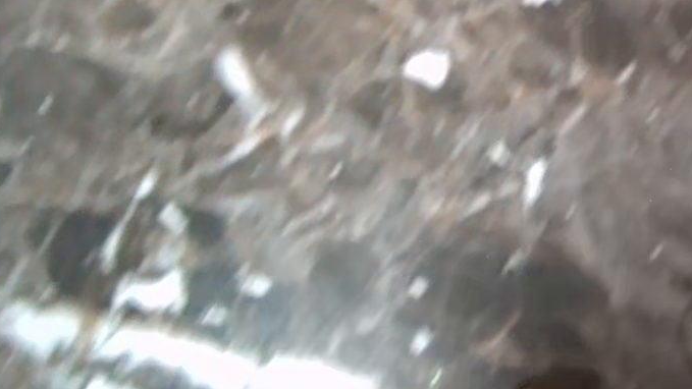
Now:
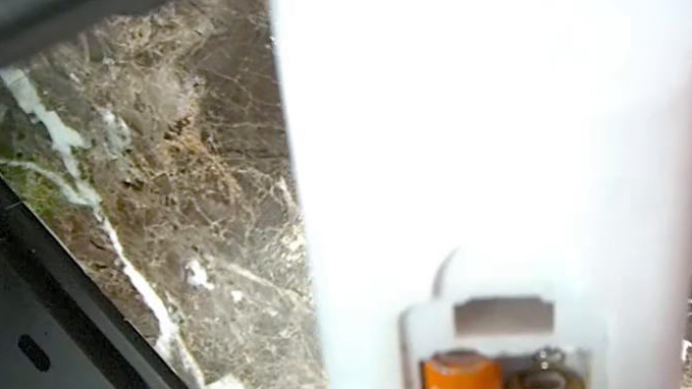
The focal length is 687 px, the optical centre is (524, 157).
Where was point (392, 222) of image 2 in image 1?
out of view
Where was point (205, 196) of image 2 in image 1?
out of view
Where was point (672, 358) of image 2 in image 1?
out of view
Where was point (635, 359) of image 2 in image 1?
out of view
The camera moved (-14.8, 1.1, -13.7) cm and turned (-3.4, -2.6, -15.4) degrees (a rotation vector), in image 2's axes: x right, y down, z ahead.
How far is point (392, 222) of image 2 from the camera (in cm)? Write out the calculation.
Match in image 1: out of view, so can't triangulate
Depth by eye ≈ 7.8 cm
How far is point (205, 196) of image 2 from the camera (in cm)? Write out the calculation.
Match in image 1: out of view, so can't triangulate
Depth by eye ≈ 26.2 cm
